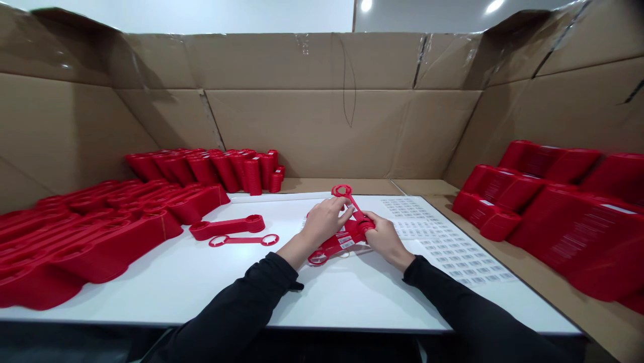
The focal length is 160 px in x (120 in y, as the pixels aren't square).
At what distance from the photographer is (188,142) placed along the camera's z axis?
0.683 meters

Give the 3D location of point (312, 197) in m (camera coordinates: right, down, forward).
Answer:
(-0.054, 0.085, 0.564)

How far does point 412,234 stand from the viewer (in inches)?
14.98

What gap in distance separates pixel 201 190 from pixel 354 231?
1.475ft

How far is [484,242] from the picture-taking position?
36.4cm

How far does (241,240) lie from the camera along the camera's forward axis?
0.371m

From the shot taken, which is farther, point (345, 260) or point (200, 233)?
point (200, 233)

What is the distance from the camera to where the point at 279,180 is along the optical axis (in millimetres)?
588

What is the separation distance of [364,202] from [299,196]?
22.8 centimetres

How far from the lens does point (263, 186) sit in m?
0.612

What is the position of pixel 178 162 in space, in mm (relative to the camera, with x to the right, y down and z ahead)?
(-493, -76, 535)

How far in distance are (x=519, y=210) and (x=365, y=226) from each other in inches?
13.72

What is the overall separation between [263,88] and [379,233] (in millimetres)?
722

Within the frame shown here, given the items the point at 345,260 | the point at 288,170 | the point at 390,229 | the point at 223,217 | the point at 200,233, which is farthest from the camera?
the point at 288,170

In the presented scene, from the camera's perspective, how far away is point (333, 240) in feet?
1.050

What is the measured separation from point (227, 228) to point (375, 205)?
1.344ft

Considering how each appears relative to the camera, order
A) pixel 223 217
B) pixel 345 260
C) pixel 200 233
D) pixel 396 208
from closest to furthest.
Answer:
pixel 345 260 < pixel 200 233 < pixel 223 217 < pixel 396 208

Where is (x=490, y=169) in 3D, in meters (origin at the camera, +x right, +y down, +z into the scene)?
(0.431, -0.036, 0.428)

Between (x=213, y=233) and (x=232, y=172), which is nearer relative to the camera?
(x=213, y=233)

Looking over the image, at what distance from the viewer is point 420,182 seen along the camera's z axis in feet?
3.732

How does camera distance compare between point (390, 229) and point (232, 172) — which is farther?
point (232, 172)

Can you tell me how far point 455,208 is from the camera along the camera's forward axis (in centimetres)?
48.3

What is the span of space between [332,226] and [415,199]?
0.391 m
